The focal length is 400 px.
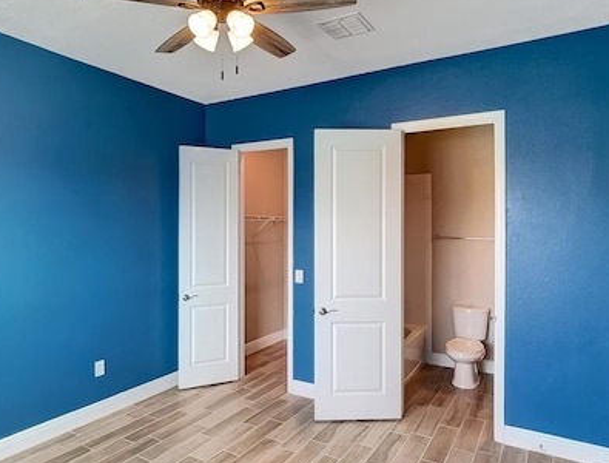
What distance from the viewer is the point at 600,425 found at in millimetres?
2652

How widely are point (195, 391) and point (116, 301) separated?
1143 mm

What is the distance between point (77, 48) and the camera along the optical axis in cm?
289

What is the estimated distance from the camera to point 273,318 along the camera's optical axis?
217 inches

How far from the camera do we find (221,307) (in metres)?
3.98

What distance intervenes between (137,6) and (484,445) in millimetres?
3641

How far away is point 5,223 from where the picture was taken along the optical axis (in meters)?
2.62

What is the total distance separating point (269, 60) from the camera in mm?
3200

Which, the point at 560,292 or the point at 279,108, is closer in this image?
the point at 560,292

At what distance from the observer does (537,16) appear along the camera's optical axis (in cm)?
257

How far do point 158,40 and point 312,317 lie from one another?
8.39 feet

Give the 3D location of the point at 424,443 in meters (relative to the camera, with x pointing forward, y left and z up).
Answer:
(2.87, -0.84, -1.51)

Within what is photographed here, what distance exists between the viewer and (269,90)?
388cm

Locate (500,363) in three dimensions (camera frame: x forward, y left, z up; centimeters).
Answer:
(293, -139, -95)

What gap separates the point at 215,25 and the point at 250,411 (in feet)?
9.44

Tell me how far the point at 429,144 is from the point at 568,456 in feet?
10.3

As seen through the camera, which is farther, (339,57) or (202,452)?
(339,57)

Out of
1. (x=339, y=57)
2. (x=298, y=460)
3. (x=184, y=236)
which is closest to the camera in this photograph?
(x=298, y=460)

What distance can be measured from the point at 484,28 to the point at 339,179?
1381 mm

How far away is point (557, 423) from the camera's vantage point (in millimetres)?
2764

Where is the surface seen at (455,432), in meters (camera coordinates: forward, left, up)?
(3.02, -1.11, -1.50)

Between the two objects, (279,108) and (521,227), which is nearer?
(521,227)

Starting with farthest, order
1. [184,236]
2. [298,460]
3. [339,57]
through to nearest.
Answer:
[184,236] → [339,57] → [298,460]
